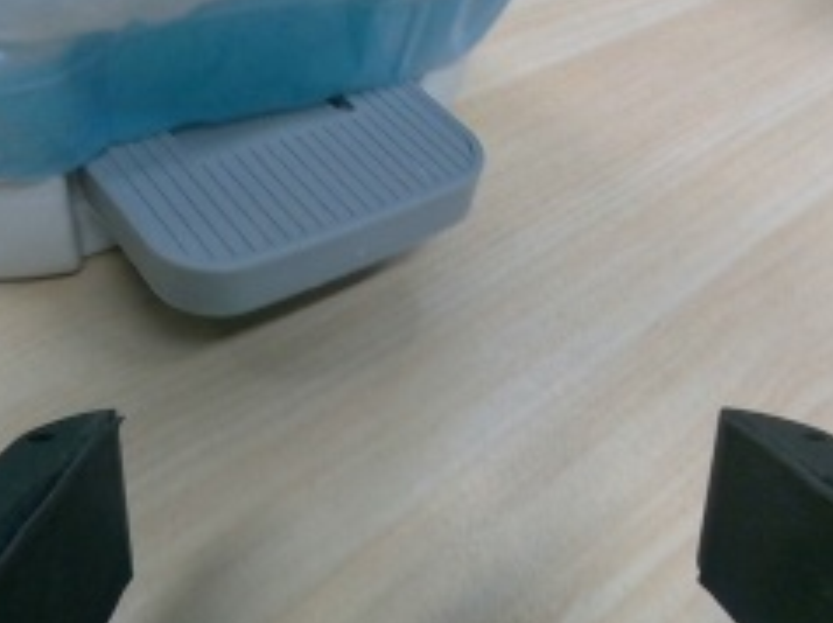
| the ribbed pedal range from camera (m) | 0.131 |
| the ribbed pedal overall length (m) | 0.067 |
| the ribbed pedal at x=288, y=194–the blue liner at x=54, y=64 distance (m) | 0.041 |
